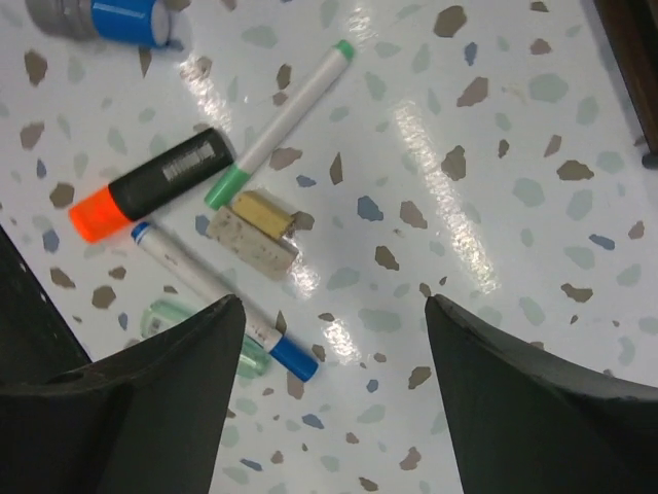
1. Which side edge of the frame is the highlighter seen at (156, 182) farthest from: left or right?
right
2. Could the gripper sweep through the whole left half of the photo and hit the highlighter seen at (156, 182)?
yes
